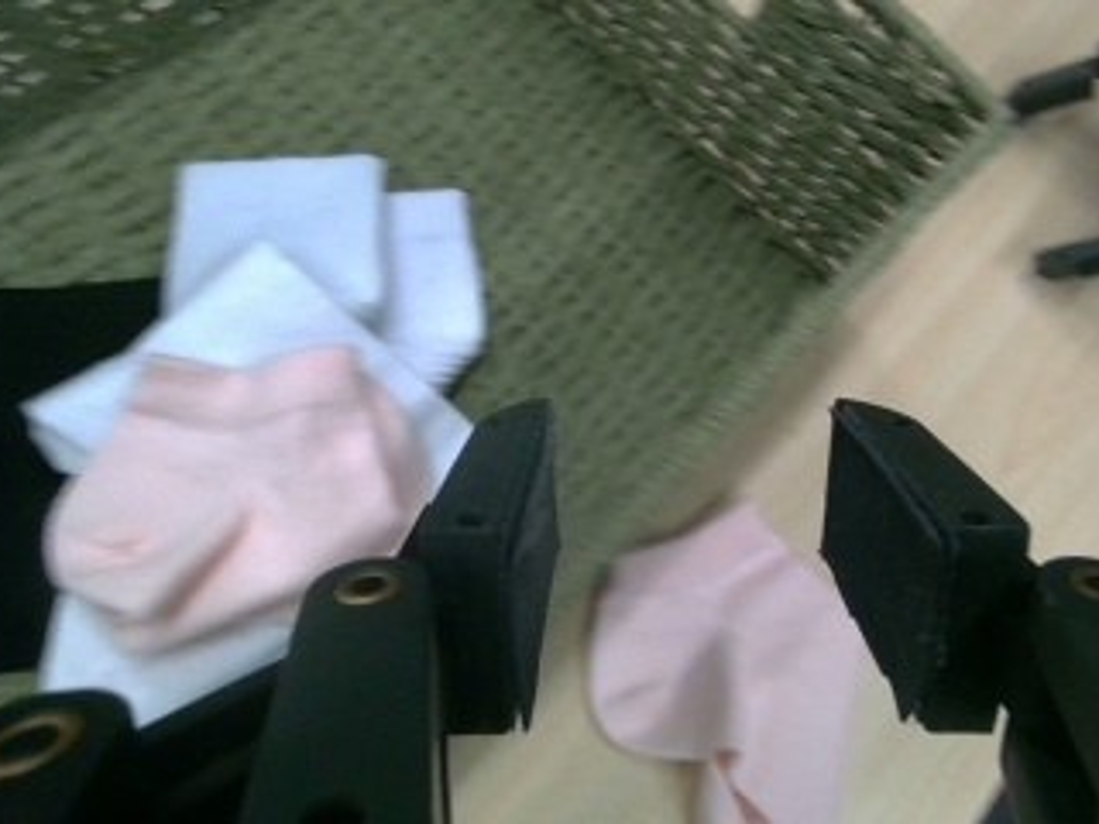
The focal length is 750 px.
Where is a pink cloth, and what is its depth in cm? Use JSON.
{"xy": [726, 643], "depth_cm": 27.6}
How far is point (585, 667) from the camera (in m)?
0.263
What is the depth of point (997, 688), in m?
0.075
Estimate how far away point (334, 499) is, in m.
0.210
